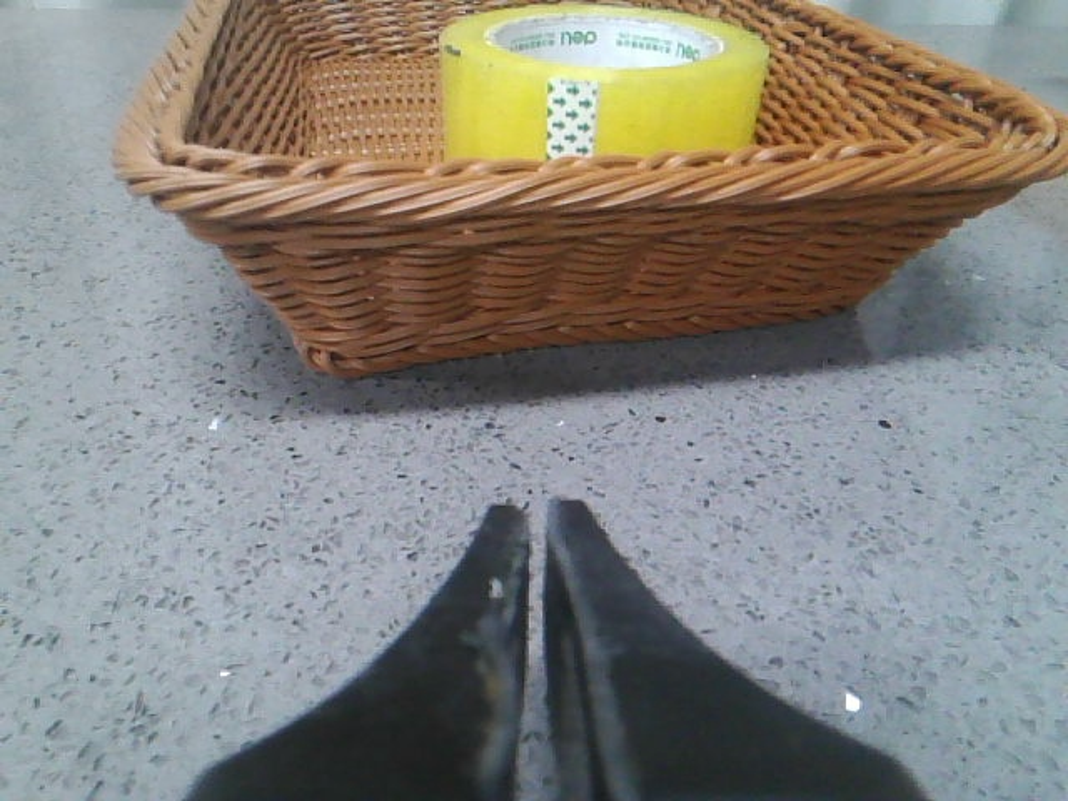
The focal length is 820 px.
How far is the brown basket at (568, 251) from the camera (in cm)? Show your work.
Real size ≈ 20.5 cm
Edge pixels: (130, 187), (1020, 187)
Size in the image = 1020 − 130 = 890 px
Distance from the camera = focal length × real size / size in the image = 820 × 20.5 / 890 = 18.9 cm
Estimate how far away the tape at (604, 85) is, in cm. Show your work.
Real size ≈ 10.6 cm
Edge pixels: (442, 86), (767, 73)
Size in the image = √((767 − 442)² + (86 − 73)²) = 325 px
Distance from the camera = focal length × real size / size in the image = 820 × 10.6 / 325 = 26.7 cm
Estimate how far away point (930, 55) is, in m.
0.268
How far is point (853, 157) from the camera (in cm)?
19.3
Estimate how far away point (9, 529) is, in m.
0.174
